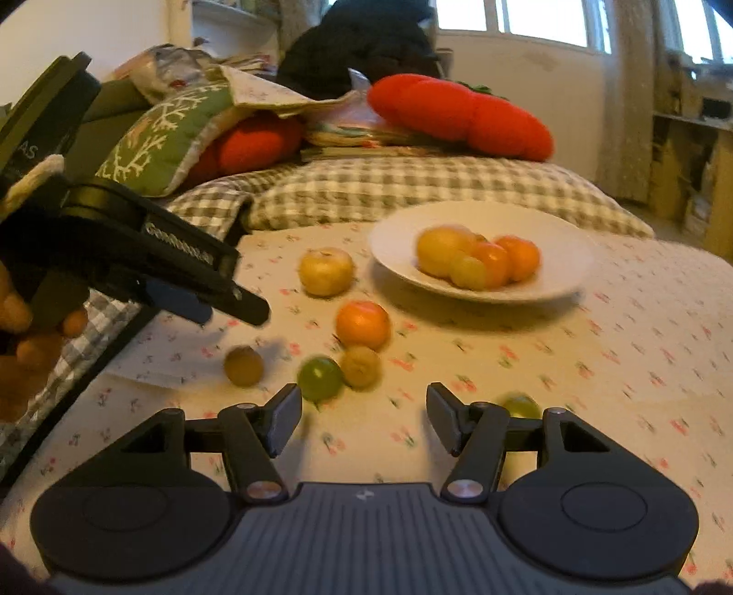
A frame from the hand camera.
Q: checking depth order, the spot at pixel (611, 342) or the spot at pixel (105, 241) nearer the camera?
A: The spot at pixel (105, 241).
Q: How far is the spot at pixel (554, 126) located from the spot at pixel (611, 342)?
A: 2.353 meters.
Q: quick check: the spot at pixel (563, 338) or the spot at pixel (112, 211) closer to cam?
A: The spot at pixel (112, 211).
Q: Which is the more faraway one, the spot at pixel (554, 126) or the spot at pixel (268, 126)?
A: The spot at pixel (554, 126).
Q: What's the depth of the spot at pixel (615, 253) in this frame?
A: 0.341 meters.
